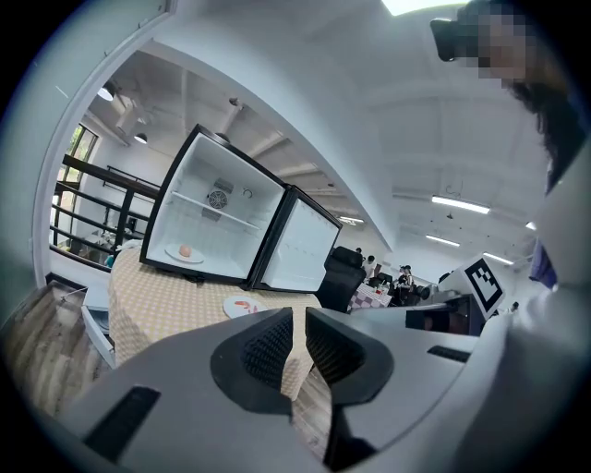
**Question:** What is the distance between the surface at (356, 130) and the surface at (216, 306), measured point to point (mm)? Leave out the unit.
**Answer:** 3011

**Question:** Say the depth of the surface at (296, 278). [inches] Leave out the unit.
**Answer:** 26.6

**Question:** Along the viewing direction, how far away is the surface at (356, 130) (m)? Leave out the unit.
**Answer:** 2.027

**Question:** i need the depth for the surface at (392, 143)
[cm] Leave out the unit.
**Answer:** 225.1

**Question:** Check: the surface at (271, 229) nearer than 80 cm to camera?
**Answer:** yes

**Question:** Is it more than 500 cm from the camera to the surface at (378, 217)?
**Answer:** no

